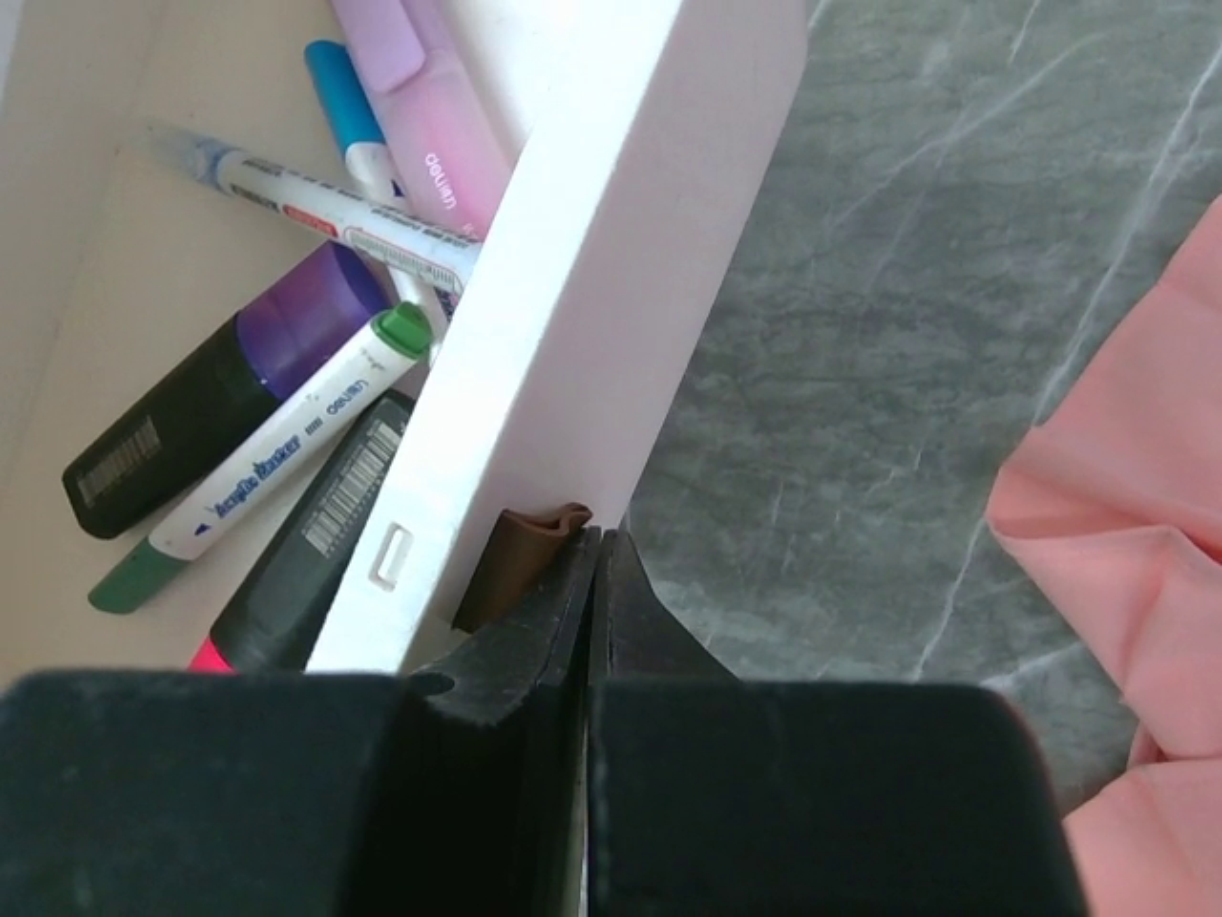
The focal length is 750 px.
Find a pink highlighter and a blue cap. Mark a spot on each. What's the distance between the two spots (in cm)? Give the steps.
Pink highlighter: at (451, 163), depth ≈ 17.5 cm
Blue cap: at (340, 85), depth ≈ 19.0 cm
Offset in the image plane ≈ 4.1 cm
Depth offset = 19.0 - 17.5 = 1.5 cm
Distance = sqrt(offset in the image plane^2 + depth offset^2) = sqrt(4.1^2 + 1.5^2) = 4.4 cm
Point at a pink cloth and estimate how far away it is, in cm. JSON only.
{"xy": [1104, 505], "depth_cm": 24.5}
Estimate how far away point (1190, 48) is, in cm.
26.8
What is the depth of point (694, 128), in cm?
13.4
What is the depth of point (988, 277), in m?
0.29
